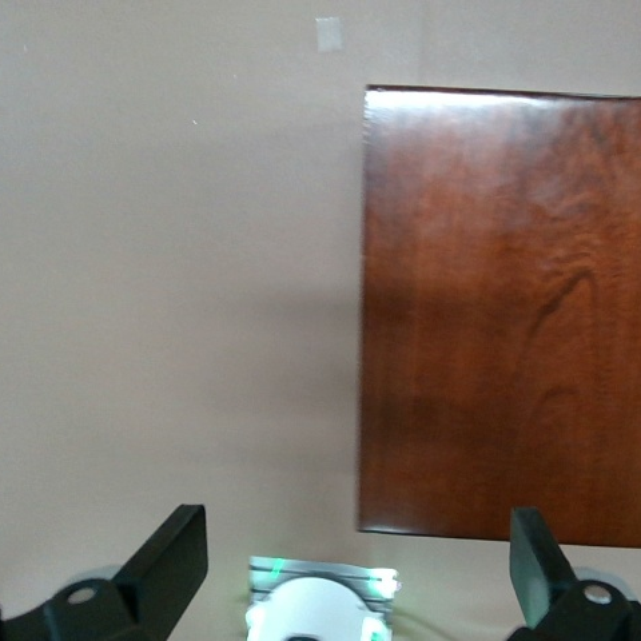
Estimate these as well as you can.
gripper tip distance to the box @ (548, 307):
0.251 m
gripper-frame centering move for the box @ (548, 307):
0.122 m to the right and 0.057 m up
